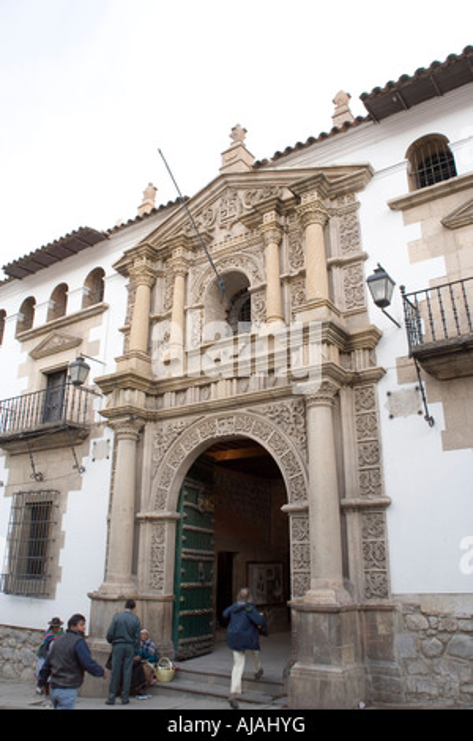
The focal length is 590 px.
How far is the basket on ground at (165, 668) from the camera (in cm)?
818.0
